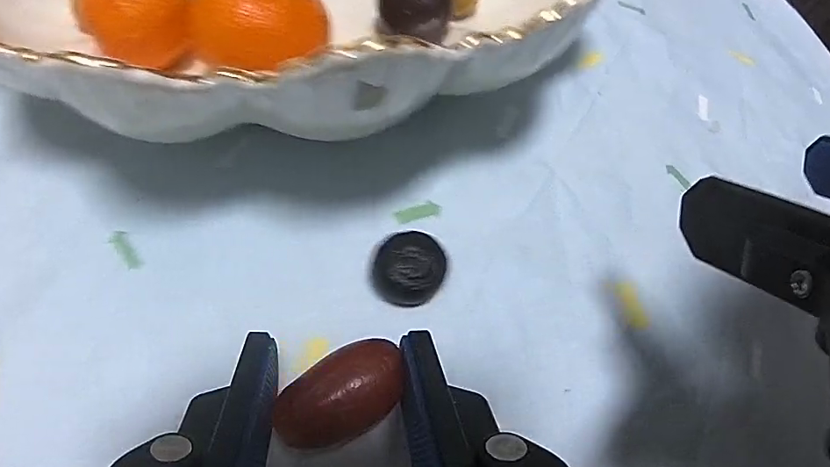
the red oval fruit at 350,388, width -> 0.018 m
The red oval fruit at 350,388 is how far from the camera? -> 0.110 m
